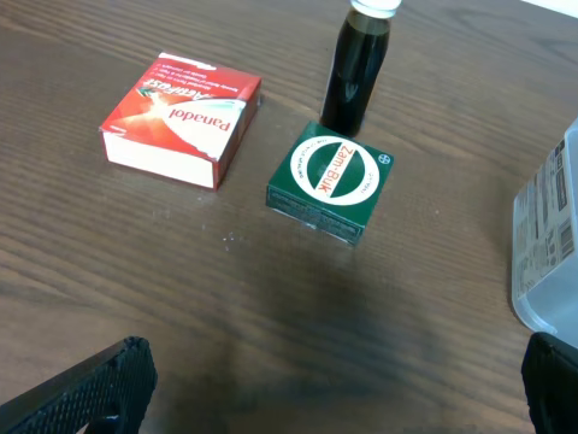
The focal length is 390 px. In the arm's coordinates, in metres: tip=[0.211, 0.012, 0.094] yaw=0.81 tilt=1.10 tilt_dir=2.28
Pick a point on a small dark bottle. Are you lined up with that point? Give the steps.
Small dark bottle: pixel (363, 42)
Where the gripper would land if it went straight down: (280, 424)
Gap right in the picture: about 0.025 m
Gap up in the picture: about 0.197 m
Picture right, in the arm's axes = (cos(yaw), sin(yaw)) = (cos(0.81), sin(0.81)) = (0.689, 0.724)
Picture up, in the arm's axes = (-sin(yaw), cos(yaw)) = (-0.724, 0.689)
Move = gap right * picture right + gap up * picture up = 0.025 * (0.689, 0.724) + 0.197 * (-0.724, 0.689) = (-0.125, 0.154) m
New position = tip + move = (0.211, 0.012) + (-0.125, 0.154) = (0.086, 0.166) m
Distance to move = sqrt((-0.125)^2 + 0.154^2) = 0.198 m
Lined up (within 0.02 m)? 0.198 >= 0.02, so no
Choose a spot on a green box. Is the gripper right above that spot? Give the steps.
Green box: pixel (324, 187)
Where the gripper would land if it went straight down: (280, 424)
Gap right in the picture: about 0.014 m
Gap up in the picture: about 0.123 m
Picture right, in the arm's axes = (cos(yaw), sin(yaw)) = (cos(0.81), sin(0.81)) = (0.689, 0.724)
Picture up, in the arm's axes = (-sin(yaw), cos(yaw)) = (-0.724, 0.689)
Move = gap right * picture right + gap up * picture up = 0.014 * (0.689, 0.724) + 0.123 * (-0.724, 0.689) = (-0.079, 0.095) m
New position = tip + move = (0.211, 0.012) + (-0.079, 0.095) = (0.132, 0.107) m
Distance to move = sqrt((-0.079)^2 + 0.095^2) = 0.124 m
Lined up (within 0.02 m)? 0.124 >= 0.02, so no
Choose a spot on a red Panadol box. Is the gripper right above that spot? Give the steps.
Red Panadol box: pixel (175, 125)
Where the gripper would land if it went straight down: (280, 424)
Gap right in the picture: about -0.079 m
Gap up in the picture: about 0.153 m
Picture right, in the arm's axes = (cos(yaw), sin(yaw)) = (cos(0.81), sin(0.81)) = (0.689, 0.724)
Picture up, in the arm's axes = (-sin(yaw), cos(yaw)) = (-0.724, 0.689)
Move = gap right * picture right + gap up * picture up = -0.079 * (0.689, 0.724) + 0.153 * (-0.724, 0.689) = (-0.165, 0.048) m
New position = tip + move = (0.211, 0.012) + (-0.165, 0.048) = (0.046, 0.060) m
Distance to move = sqrt((-0.165)^2 + 0.048^2) = 0.172 m
Lined up (within 0.02 m)? 0.172 >= 0.02, so no
